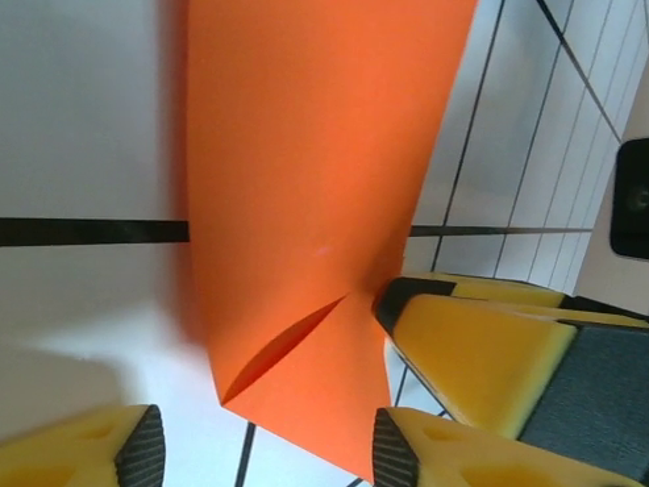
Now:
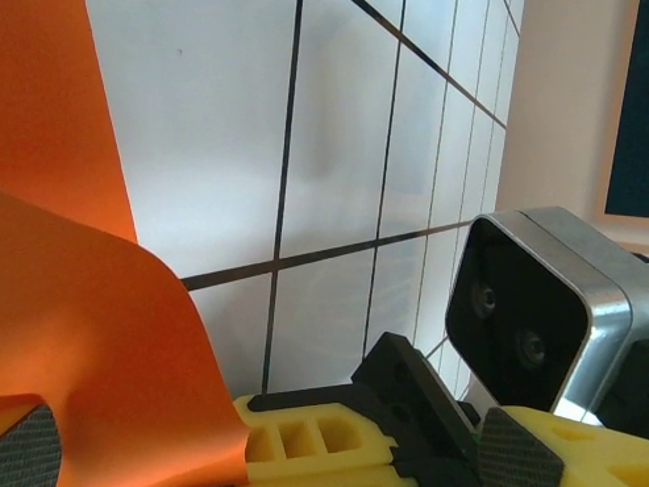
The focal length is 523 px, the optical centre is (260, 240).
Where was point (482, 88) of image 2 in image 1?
[610, 95]
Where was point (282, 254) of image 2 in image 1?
[448, 222]
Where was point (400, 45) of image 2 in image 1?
[559, 47]
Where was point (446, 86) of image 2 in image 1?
[584, 91]
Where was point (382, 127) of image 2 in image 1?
[532, 122]
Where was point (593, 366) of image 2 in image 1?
out of view
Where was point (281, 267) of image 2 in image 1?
[445, 234]
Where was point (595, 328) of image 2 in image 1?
out of view
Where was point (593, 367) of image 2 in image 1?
out of view
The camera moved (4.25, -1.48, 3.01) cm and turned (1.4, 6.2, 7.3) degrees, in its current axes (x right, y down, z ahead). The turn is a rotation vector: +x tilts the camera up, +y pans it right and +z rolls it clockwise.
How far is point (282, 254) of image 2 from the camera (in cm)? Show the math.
In image 1: (448, 222)
Lens distortion: small
With the camera's turn undone = (448, 222) rotated by (-1.4, -6.2, -7.3) degrees = (383, 216)
Parallax in x = 383 - 282 = 101 px
Pixels from centre = 383 - 260 = 123 px
Depth = (focal length * move right - pixels from centre * move ahead) / parallax = (523 * 4.25 - 123 * 3.01) / 101 = (2222.75 - 370.23) / 101 = 1852.52 / 101 = 18.3 cm
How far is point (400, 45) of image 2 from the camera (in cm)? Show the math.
In image 1: (559, 47)
Lens distortion: small
With the camera's turn undone = (559, 47) rotated by (-1.4, -6.2, -7.3) degrees = (462, 40)
Parallax in x = 462 - 400 = 62 px
Pixels from centre = 462 - 260 = 202 px
Depth = (focal length * move right - pixels from centre * move ahead) / parallax = (523 * 4.25 - 202 * 3.01) / 62 = (2222.75 - 608.02) / 62 = 1614.73 / 62 = 26.0 cm
